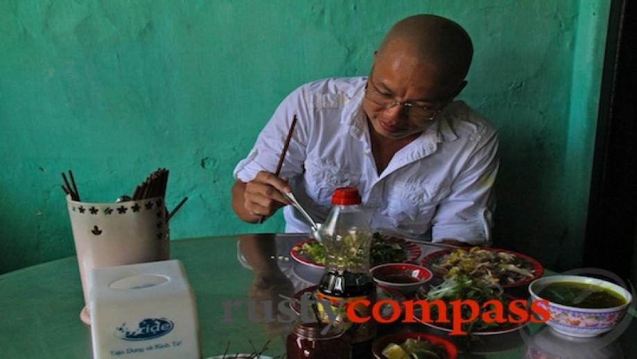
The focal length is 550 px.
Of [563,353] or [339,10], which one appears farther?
[339,10]

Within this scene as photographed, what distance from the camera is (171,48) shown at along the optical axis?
2107 mm

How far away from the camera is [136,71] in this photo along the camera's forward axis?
212 cm

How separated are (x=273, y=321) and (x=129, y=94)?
1.36 m

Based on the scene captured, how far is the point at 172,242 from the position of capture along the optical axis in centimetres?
162

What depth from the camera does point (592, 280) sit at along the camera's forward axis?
3.63 ft

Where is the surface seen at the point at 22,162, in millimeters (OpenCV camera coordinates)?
(-1165, -68, 2184)

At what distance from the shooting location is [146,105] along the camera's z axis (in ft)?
7.09

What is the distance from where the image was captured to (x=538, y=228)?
2.36m

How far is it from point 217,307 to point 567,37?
168cm

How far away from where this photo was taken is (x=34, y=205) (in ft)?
7.32

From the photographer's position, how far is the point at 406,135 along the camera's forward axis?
1.89 meters

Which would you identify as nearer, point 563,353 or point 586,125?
point 563,353

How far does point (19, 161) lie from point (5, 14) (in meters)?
0.55

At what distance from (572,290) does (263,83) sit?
1424 mm

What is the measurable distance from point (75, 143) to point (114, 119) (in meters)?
0.18

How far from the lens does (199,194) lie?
230cm

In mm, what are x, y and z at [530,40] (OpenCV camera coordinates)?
(809, -529, 2117)

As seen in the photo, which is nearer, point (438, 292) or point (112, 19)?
point (438, 292)

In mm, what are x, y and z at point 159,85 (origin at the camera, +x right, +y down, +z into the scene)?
(-614, -364, 2145)

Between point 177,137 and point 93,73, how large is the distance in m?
0.39
